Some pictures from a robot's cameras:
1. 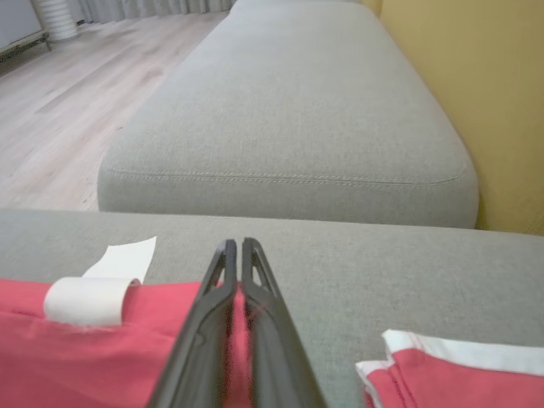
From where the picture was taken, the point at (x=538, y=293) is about 231mm away.
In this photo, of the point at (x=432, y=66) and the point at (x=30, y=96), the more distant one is the point at (x=30, y=96).
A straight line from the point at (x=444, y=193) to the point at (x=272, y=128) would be 237mm long.
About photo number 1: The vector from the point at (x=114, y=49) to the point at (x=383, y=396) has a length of 2772mm.
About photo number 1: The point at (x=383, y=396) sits 130mm from the camera.
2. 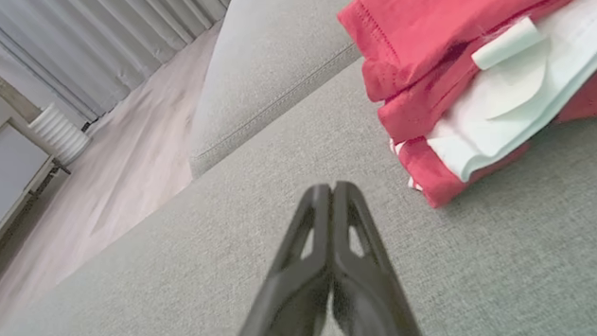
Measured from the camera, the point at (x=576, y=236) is 157mm away.
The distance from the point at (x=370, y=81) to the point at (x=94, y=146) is 3400mm.
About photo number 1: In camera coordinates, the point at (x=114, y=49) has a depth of 2244mm.
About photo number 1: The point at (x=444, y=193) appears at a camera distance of 399mm.
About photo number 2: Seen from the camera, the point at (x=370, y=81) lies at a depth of 216mm.
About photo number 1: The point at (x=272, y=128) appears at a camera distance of 441mm.
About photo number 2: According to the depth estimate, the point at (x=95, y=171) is 2684mm from the camera.
